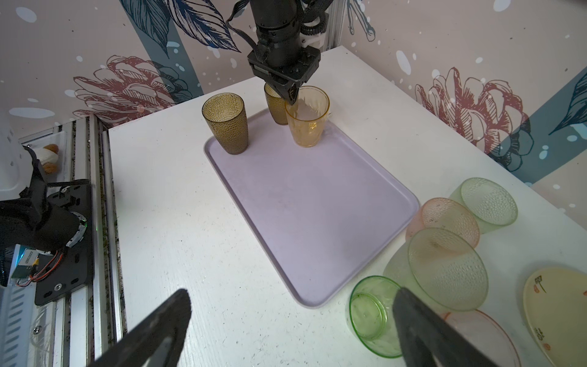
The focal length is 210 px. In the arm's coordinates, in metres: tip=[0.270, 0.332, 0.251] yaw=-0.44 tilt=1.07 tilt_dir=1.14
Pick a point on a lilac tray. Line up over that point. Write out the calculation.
Lilac tray: pixel (311, 204)
Spot straight below the gripper: (294, 320)
Offset right in the image ~ 0.032 m
Offset up in the image ~ 0.170 m
Image right, in the arm's axes = (cos(yaw), sin(yaw)) = (cos(-0.44), sin(-0.44)) = (0.905, -0.426)
Image up, in the arm's axes = (-sin(yaw), cos(yaw)) = (0.426, 0.905)
Move = offset right * image right + offset up * image up = 0.032 * (0.905, -0.426) + 0.170 * (0.426, 0.905) = (0.101, 0.140) m
New position = tip + move = (0.270, 0.332) + (0.101, 0.140) = (0.371, 0.472) m
Length of the move = sqrt(0.101**2 + 0.140**2) = 0.173 m
Lined up before moving (within 0.02 m)? 0.173 >= 0.02, so no
